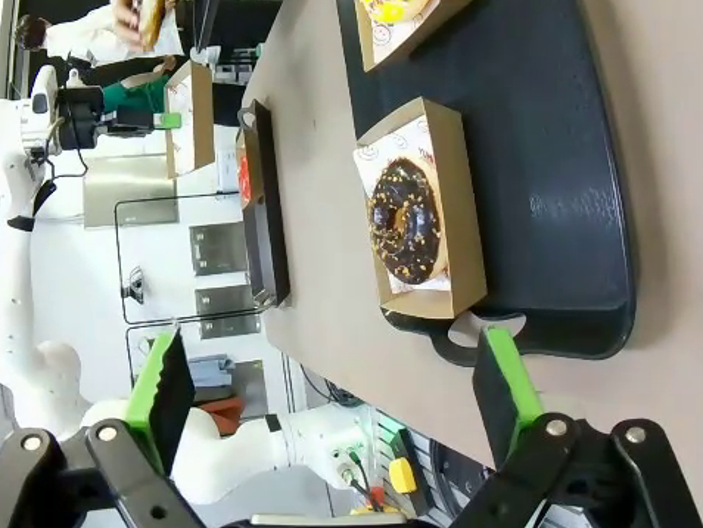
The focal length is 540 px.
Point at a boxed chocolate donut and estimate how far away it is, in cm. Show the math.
Location: (411, 158)
Opposite edges: (401, 106), (439, 317)
Size in pixels = sqrt((439 - 401)^2 + (317 - 106)^2) = 214 px
Real size: about 14.6 cm
Depth = focal length * real size / size in pixels = 540 * 14.6 / 214 = 36.8 cm
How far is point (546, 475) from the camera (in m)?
0.077
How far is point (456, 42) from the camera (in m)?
0.349
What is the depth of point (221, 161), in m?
4.359
